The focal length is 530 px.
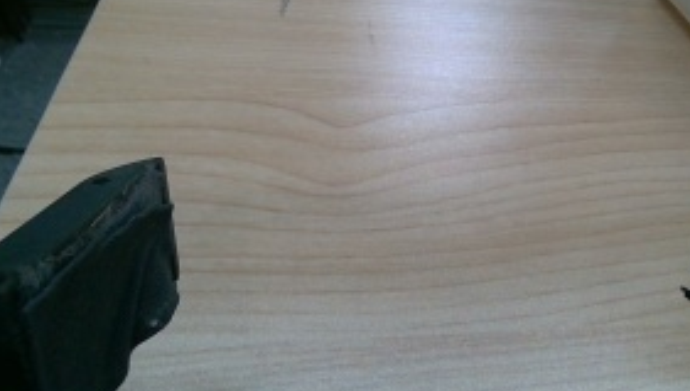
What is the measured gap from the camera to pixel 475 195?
15.3 cm

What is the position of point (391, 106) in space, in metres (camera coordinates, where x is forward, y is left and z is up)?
(0.177, -0.016, 0.030)

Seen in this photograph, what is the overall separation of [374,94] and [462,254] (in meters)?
0.07

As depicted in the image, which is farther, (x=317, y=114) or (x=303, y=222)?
(x=317, y=114)

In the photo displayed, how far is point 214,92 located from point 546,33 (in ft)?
0.45

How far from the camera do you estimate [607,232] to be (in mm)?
147

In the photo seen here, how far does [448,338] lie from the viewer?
0.405ft

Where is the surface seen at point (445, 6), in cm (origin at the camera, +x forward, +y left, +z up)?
(22.5, -4.4, 8.2)

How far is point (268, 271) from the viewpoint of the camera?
0.13 m

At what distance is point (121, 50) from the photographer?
0.19 meters

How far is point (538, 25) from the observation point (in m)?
0.22

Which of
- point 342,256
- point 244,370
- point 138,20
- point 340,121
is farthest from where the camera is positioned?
point 138,20

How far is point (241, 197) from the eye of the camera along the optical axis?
147mm

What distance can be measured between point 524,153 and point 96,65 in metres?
0.14

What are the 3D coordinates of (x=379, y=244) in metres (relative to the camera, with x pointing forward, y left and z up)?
(0.140, -0.009, -0.013)

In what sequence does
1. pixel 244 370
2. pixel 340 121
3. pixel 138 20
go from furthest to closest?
pixel 138 20
pixel 340 121
pixel 244 370

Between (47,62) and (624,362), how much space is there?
1346mm

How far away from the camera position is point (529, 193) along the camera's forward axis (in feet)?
0.51

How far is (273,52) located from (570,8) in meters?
0.14

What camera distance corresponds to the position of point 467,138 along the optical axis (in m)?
0.17

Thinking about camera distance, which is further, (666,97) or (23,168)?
(666,97)

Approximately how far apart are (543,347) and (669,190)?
3.00 inches

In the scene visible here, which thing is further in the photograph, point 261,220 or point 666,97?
point 666,97
